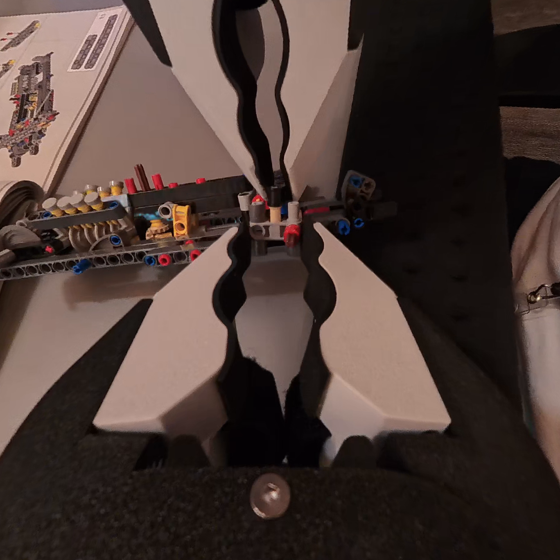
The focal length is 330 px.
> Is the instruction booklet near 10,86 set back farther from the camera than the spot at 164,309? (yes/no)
Yes.
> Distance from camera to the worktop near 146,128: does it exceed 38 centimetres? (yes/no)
No.
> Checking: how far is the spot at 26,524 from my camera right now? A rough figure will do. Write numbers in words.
Five centimetres.
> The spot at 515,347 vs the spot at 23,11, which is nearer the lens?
The spot at 515,347.
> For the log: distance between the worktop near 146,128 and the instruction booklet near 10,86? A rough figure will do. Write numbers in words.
Seventeen centimetres.
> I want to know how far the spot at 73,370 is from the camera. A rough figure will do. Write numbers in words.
Seven centimetres.
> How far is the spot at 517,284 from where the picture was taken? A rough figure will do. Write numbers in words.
Twenty centimetres.
